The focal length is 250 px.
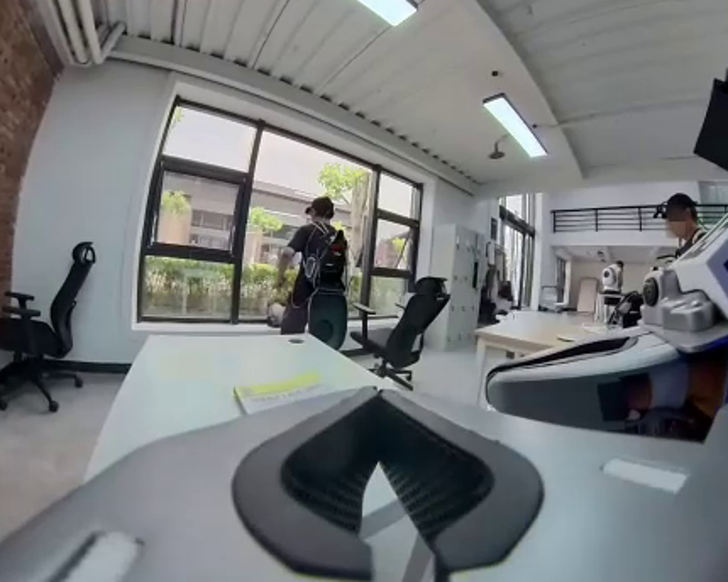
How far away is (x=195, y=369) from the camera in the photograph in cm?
56.6

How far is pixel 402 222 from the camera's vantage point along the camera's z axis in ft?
12.218

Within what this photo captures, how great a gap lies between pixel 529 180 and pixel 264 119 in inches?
155.31

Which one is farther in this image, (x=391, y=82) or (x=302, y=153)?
(x=302, y=153)

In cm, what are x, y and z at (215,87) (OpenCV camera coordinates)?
(-142.4, -188.9, 178.8)

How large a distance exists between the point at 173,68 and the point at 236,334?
8.361ft

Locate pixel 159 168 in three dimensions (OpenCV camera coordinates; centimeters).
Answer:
(-192.4, -110.4, 187.0)

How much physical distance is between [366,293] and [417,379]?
136.4cm

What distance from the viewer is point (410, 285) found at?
4003 millimetres

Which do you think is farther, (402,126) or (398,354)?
(402,126)

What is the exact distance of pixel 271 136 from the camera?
2.485 meters

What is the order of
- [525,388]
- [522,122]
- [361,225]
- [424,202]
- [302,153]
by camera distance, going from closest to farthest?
1. [525,388]
2. [522,122]
3. [302,153]
4. [361,225]
5. [424,202]

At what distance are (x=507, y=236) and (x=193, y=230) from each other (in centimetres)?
532.9

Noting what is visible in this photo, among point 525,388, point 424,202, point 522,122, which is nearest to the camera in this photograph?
point 525,388

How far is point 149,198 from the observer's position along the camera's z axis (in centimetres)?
186.4

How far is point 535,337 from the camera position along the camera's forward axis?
4.268 ft

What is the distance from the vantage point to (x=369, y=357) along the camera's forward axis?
2908 mm

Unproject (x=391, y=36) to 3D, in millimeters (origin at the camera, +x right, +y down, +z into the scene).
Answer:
(204, -1958, 1421)

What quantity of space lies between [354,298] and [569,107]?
3.367 meters

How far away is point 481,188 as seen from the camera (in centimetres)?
415.1

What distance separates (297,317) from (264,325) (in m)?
0.892

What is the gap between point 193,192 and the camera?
2.142m

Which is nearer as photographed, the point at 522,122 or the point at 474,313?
the point at 522,122
